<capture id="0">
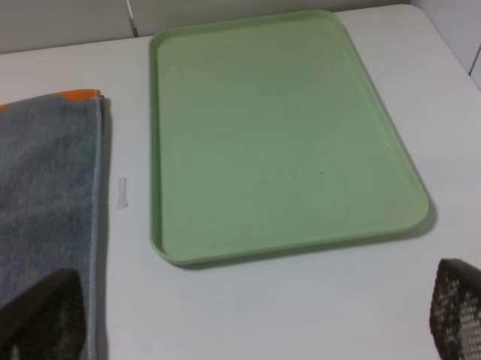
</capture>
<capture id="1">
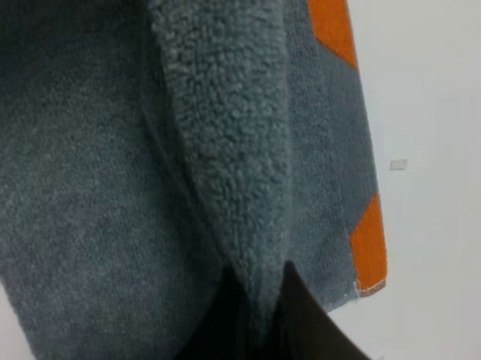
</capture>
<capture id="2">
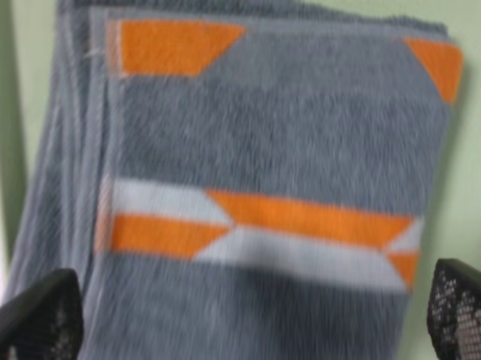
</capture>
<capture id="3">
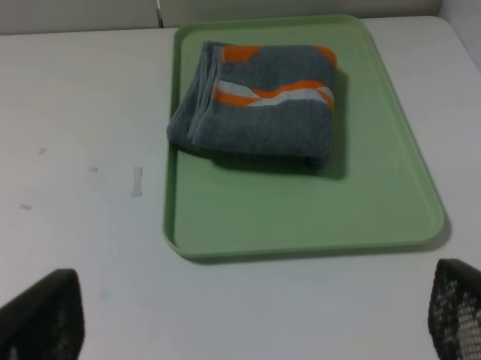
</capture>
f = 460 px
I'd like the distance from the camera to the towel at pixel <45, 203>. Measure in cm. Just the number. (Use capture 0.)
45.8
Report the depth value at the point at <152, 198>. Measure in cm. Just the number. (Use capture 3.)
46.3
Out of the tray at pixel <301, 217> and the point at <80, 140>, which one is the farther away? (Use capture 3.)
point at <80, 140>
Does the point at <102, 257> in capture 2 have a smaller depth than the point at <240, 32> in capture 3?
Yes
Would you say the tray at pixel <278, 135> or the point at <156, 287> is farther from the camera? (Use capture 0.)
tray at pixel <278, 135>
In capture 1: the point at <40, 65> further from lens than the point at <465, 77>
No
